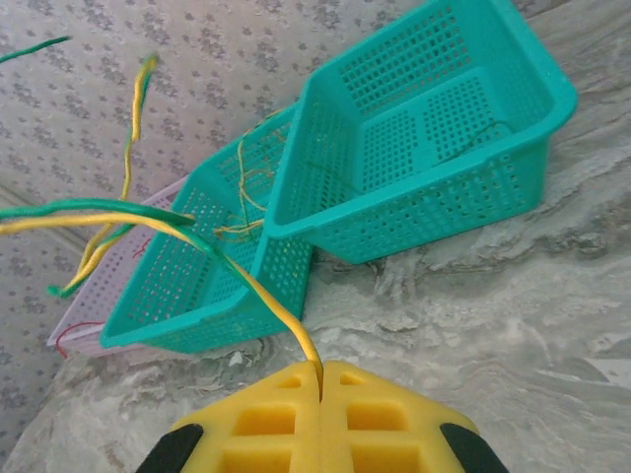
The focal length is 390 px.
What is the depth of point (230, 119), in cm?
68.7
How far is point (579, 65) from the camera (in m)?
0.409
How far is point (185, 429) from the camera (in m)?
0.063
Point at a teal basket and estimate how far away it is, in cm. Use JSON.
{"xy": [417, 147], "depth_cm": 48.1}
